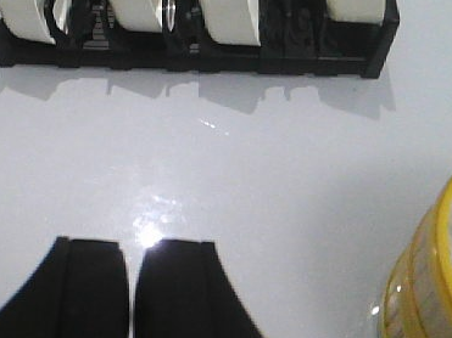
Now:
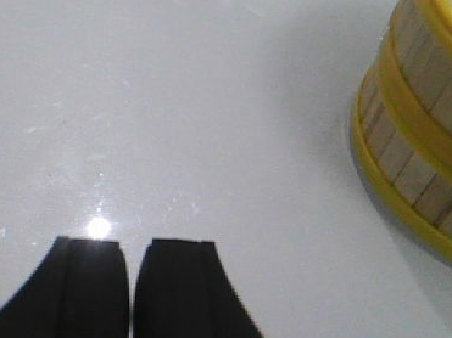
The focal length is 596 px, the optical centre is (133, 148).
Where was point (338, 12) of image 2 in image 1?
[368, 183]
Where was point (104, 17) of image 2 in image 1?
[149, 197]
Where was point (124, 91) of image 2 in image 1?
hidden
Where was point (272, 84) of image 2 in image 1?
[305, 271]
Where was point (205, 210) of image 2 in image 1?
out of view
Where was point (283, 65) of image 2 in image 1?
[315, 248]
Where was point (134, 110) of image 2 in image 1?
hidden
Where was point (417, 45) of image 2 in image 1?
[429, 303]
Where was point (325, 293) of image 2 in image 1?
out of view
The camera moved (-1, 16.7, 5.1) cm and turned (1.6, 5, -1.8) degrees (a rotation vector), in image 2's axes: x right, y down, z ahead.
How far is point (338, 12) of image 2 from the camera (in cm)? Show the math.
In image 1: (368, 183)
Lens distortion: small
Corrected for the turn = (368, 183) rotated by (-1.6, -5, 1.8) degrees = (309, 205)
Parallax in y = 205 − 12 = 193 px
Pixels from centre = 205 − 148 = 57 px
Depth = (focal length × move down − pixels from centre × move ahead) / parallax = (596 × 16.7 − 57 × 5.1) / 193 = (9953.2 − 290.7) / 193 = 9662.5 / 193 = 50.1 cm
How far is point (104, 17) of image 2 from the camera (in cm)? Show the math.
In image 1: (149, 197)
Lens distortion: small
Corrected for the turn = (149, 197) rotated by (-1.6, -5, 1.8) degrees = (95, 214)
Parallax in y = 214 − 17 = 197 px
Pixels from centre = 214 − 148 = 66 px
Depth = (focal length × move down − pixels from centre × move ahead) / parallax = (596 × 16.7 − 66 × 5.1) / 197 = (9953.2 − 336.6) / 197 = 9616.6 / 197 = 48.8 cm
